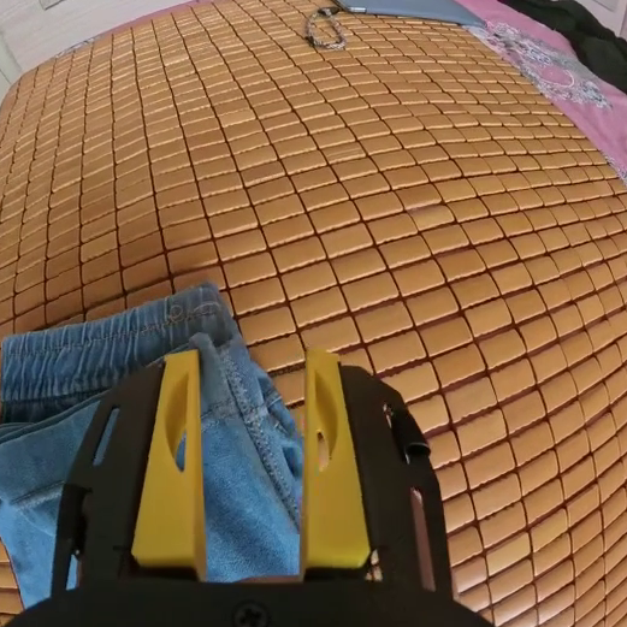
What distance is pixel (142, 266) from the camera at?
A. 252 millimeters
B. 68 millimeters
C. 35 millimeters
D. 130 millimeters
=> A
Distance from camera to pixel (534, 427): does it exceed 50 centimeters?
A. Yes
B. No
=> B
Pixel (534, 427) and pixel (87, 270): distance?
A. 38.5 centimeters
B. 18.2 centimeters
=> A
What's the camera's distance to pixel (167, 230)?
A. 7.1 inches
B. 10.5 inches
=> B
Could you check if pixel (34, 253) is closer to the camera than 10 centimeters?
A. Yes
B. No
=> B
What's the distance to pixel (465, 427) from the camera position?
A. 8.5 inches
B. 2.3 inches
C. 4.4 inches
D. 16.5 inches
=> A
